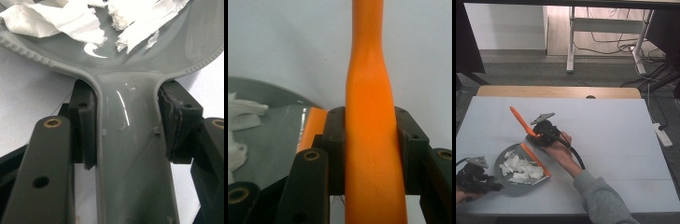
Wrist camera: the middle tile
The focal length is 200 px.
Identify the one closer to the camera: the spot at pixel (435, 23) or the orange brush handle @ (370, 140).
the orange brush handle @ (370, 140)
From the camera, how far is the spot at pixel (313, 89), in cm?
roughly 17.7 centimetres
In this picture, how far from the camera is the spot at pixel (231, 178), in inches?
roughly 5.4 inches
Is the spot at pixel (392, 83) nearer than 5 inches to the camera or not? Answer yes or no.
no
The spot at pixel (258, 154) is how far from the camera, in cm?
roughly 15.0 centimetres
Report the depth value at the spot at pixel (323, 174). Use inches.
roughly 2.4 inches
